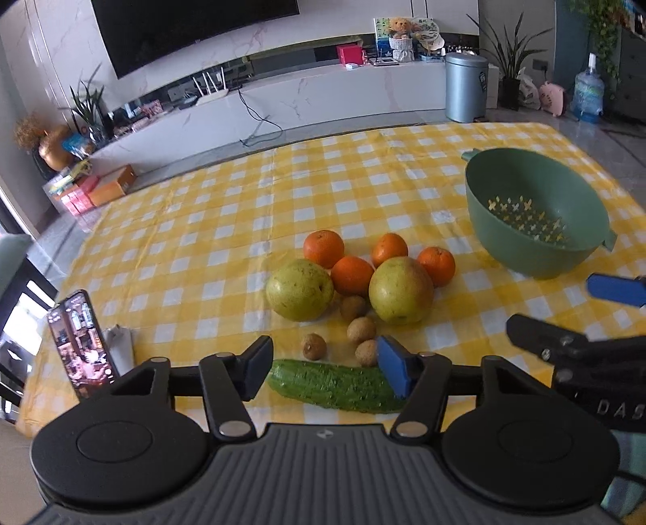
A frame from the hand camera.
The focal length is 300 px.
Question: I'd like the distance from the camera to the spot at pixel (x=159, y=204). Use millimeters.
Answer: 547

Question: Camera-to-spot at pixel (x=550, y=113) range? Use millimeters.
Answer: 1537

Question: Where in the image do you see the phone, and how far from the camera (in millimeters)?
Answer: (x=83, y=343), 245 millimeters

Question: Where in the image do you see a green colander, and how far from the camera (in millimeters)?
Answer: (x=507, y=246), 268 millimeters

Question: Given the cucumber and the spot at pixel (x=227, y=305), return the one farther from the camera.
Answer: spot at pixel (x=227, y=305)

